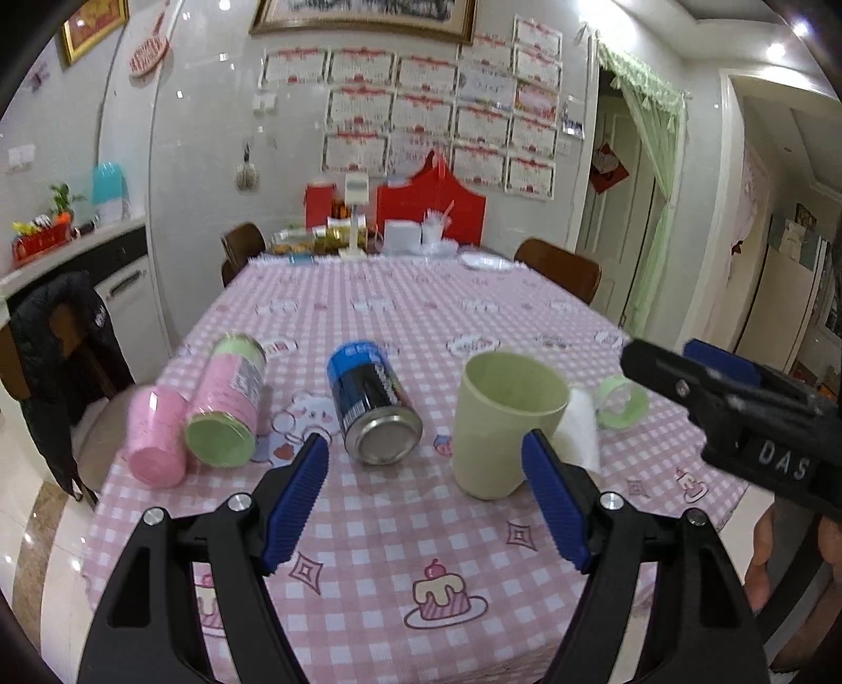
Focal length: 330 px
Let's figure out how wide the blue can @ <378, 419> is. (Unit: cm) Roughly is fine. 6
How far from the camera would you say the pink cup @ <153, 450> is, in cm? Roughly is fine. 18
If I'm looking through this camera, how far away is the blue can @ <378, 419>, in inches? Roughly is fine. 9
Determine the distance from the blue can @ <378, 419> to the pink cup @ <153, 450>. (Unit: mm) 187
